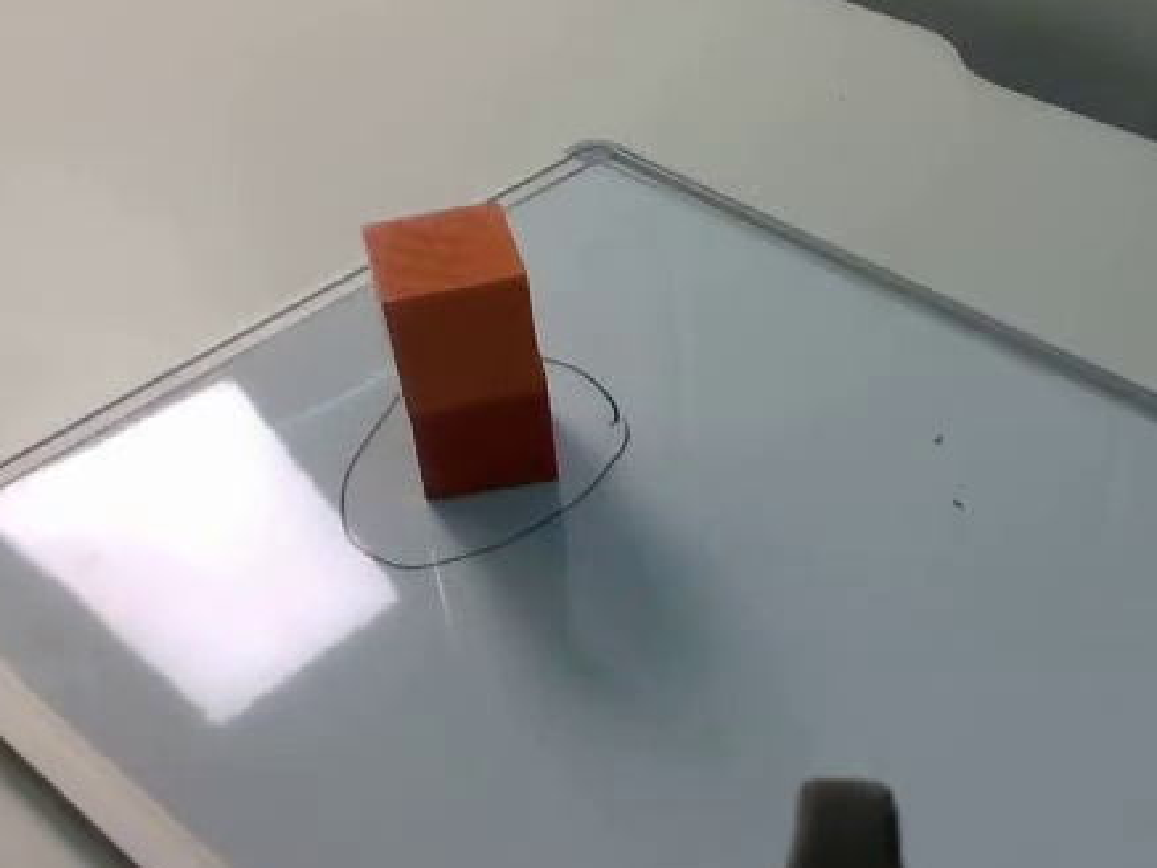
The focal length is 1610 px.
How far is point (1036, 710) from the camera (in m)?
0.534
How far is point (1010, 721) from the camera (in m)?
0.531
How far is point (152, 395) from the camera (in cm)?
66.0
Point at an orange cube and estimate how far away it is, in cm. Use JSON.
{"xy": [451, 273], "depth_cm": 54.4}
